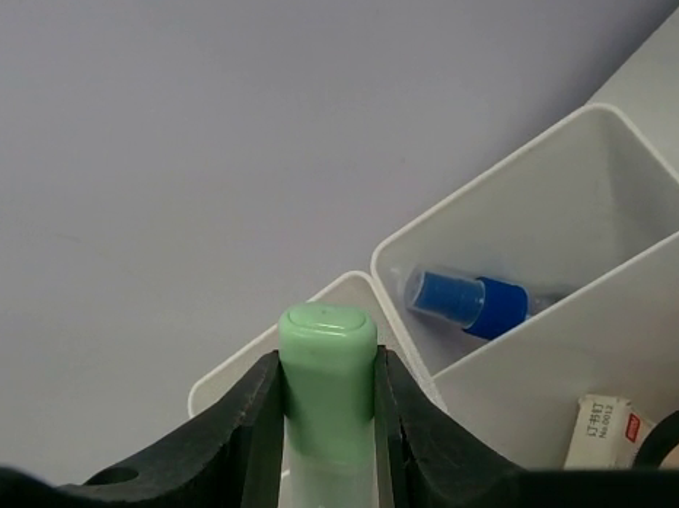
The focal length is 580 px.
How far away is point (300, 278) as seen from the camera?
399mm

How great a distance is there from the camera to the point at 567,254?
0.700 feet

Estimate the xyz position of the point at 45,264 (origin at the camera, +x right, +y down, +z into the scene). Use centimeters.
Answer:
(-17.0, 0.6, 33.6)

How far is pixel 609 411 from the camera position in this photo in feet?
0.604

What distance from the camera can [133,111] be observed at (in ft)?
1.059

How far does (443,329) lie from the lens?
8.13 inches

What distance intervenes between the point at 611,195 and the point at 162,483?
0.600ft

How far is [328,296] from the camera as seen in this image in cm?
21.6

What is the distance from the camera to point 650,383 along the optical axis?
193 millimetres

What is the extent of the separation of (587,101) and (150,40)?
1.003 feet

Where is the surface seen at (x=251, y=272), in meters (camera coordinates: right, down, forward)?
(-0.059, 0.013, 0.385)

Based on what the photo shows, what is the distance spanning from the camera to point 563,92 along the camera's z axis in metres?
0.418

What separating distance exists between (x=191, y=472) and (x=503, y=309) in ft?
0.497

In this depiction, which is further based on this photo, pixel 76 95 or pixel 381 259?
pixel 76 95

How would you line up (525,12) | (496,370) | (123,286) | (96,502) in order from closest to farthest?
(96,502), (496,370), (123,286), (525,12)

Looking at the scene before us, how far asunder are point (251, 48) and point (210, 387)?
7.77 inches

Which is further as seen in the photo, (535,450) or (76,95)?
(76,95)

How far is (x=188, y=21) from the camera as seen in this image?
1.038 ft

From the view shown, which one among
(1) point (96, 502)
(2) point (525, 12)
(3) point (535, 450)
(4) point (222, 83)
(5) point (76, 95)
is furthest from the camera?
(2) point (525, 12)

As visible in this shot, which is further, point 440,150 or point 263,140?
point 440,150

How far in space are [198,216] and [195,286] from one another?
0.047 metres

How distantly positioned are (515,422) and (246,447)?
13.5 centimetres

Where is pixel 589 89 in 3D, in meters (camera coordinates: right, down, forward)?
(0.183, -0.120, 0.425)
